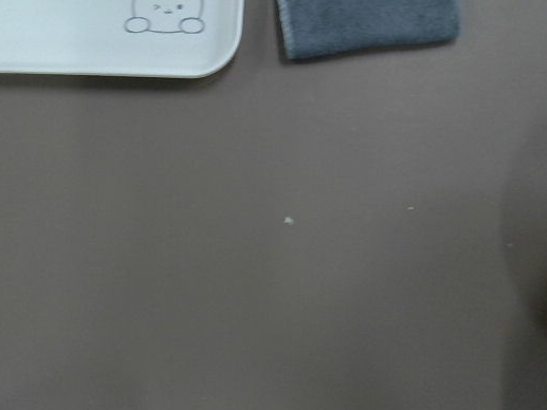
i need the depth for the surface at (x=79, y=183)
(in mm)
357 mm

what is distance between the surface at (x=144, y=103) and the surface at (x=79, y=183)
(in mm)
76 mm

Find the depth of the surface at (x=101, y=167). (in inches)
14.0 in

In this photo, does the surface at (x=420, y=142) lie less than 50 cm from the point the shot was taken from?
yes

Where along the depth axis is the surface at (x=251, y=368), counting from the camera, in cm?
34.2 cm

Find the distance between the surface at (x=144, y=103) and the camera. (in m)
0.356 m

